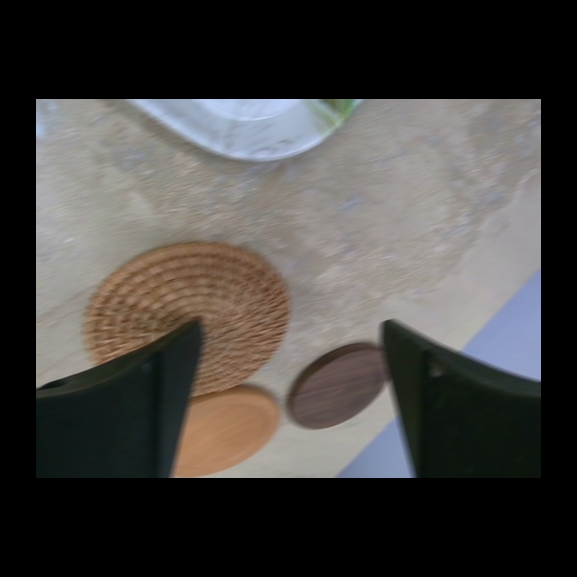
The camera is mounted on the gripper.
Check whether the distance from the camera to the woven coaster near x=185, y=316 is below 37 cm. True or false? True.
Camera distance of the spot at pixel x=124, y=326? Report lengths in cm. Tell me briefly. Roughly 14.1 cm.
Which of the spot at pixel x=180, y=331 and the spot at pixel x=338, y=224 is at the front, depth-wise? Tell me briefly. The spot at pixel x=180, y=331.
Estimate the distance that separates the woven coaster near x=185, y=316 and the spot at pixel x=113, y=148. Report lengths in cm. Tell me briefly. Roughly 7.7 cm.
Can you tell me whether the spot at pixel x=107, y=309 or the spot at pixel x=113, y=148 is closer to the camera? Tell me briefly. The spot at pixel x=113, y=148, I think.
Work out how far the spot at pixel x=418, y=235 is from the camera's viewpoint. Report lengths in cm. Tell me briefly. Depth: 18.9 cm.
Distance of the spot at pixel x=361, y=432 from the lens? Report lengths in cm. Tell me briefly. 31.8 cm or so.
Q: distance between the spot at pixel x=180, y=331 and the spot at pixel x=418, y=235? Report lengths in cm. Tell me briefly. Looks like 14.8 cm.
